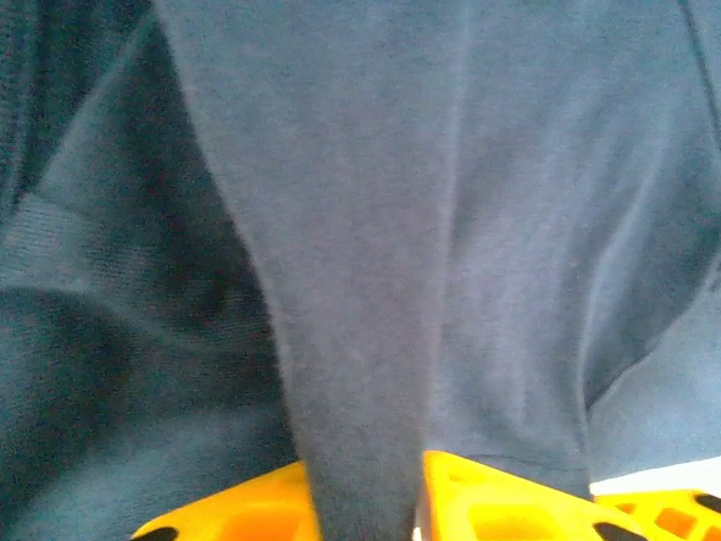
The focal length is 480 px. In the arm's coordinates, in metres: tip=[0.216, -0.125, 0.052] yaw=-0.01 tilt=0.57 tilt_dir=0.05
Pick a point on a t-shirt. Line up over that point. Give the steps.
T-shirt: at (484, 244)
Going straight down, the gripper lands at: (311, 394)
Gap right in the picture ≈ 0.049 m
Gap up in the picture ≈ 0.031 m
Picture right, in the arm's axes = (cos(yaw), sin(yaw)) = (cos(-0.01), sin(-0.01)) = (1.000, -0.010)
Picture up, in the arm's axes = (-sin(yaw), cos(yaw)) = (0.010, 1.000)
Move = gap right × picture right + gap up × picture up = 0.049 × (1.000, -0.010) + 0.031 × (0.010, 1.000) = (0.049, 0.031) m
Target = tip + move = (0.216, -0.125) + (0.049, 0.031) = (0.265, -0.094) m
Distance to move = √(0.049² + 0.031²) = 0.058 m
Lined up before the move (within 0.02 m)? 0.058 ≥ 0.02, so no
